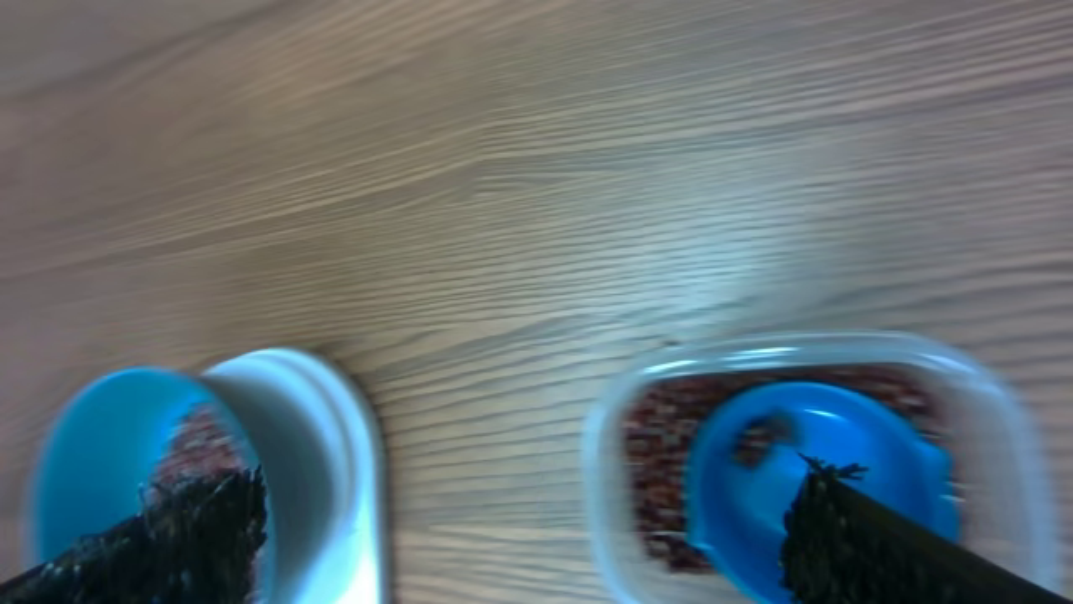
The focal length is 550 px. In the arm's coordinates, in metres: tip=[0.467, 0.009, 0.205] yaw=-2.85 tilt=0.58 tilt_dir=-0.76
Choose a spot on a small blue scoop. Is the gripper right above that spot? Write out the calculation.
Small blue scoop: at (847, 430)
Where the gripper would land: (641, 398)
Error right in the picture: about 0.085 m
Error up in the picture: about -0.011 m
Picture right, in the arm's axes = (cos(yaw), sin(yaw)) = (cos(-2.85), sin(-2.85)) = (-0.958, -0.287)
Picture up, in the arm's axes = (-sin(yaw), cos(yaw)) = (0.287, -0.958)
Move = error right * picture right + error up * picture up = 0.085 * (-0.958, -0.287) + (-0.011) * (0.287, -0.958) = (-0.085, -0.014) m
Target = tip + move = (0.467, 0.009) + (-0.085, -0.014) = (0.382, -0.005) m
Length of the move = sqrt((-0.085)^2 + (-0.014)^2) = 0.086 m
Lined up (within 0.02 m)? 0.086 >= 0.02, so no
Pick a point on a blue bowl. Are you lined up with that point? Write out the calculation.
Blue bowl: at (106, 447)
Where the gripper would land: (641, 398)
Error right in the picture: about -0.306 m
Error up in the picture: about -0.040 m
Picture right, in the arm's axes = (cos(yaw), sin(yaw)) = (cos(-2.85), sin(-2.85)) = (-0.958, -0.287)
Picture up, in the arm's axes = (-sin(yaw), cos(yaw)) = (0.287, -0.958)
Move = error right * picture right + error up * picture up = -0.306 * (-0.958, -0.287) + (-0.040) * (0.287, -0.958) = (0.282, 0.126) m
Target = tip + move = (0.467, 0.009) + (0.282, 0.126) = (0.749, 0.135) m
Length of the move = sqrt(0.282^2 + 0.126^2) = 0.309 m
Lined up (within 0.02 m)? 0.309 >= 0.02, so no
